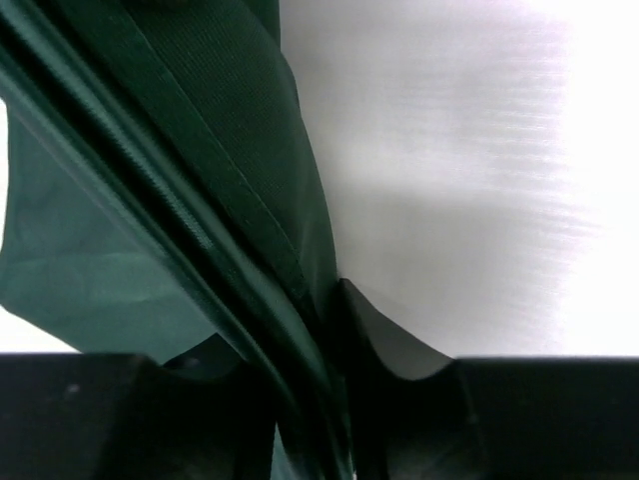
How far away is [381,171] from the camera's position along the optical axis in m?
0.131

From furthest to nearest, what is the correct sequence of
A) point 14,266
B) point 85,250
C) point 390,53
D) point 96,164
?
1. point 14,266
2. point 85,250
3. point 390,53
4. point 96,164

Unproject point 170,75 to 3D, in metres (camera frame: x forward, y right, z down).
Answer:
(0.069, -0.027, -0.029)

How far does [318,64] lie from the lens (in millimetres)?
130

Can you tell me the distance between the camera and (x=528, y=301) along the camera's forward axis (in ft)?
0.403

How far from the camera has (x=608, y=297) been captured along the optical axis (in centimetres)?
11.4

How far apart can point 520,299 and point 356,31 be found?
99mm

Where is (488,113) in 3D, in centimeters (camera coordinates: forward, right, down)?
(11.3, 4.9, -3.7)

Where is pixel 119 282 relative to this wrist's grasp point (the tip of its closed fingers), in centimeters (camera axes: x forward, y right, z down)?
(5.1, -10.0, 0.2)

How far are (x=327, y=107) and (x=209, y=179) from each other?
7.1cm

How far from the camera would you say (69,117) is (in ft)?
0.200

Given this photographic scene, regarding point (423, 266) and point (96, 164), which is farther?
point (423, 266)

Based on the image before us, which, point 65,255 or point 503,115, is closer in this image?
point 503,115

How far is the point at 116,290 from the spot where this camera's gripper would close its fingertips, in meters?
0.117

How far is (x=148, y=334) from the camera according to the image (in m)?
0.204

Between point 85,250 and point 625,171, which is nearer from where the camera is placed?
point 625,171

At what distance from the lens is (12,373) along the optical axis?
3.3 centimetres

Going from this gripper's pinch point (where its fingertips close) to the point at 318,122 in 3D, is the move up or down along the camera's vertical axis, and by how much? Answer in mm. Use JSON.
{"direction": "up", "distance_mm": 59}

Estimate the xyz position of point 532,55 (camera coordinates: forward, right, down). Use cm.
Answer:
(10.5, 5.7, -5.0)

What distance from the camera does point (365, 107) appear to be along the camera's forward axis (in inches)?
5.01

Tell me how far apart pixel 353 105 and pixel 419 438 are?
0.344 ft

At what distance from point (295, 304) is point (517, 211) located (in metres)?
0.074

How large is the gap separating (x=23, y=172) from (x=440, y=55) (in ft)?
0.709

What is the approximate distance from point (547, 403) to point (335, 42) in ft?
0.401

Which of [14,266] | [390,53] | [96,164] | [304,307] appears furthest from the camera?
[14,266]

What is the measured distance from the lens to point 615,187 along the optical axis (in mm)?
106

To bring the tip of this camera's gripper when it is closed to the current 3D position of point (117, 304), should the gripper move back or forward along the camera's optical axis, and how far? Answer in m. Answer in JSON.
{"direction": "forward", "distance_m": 0.057}
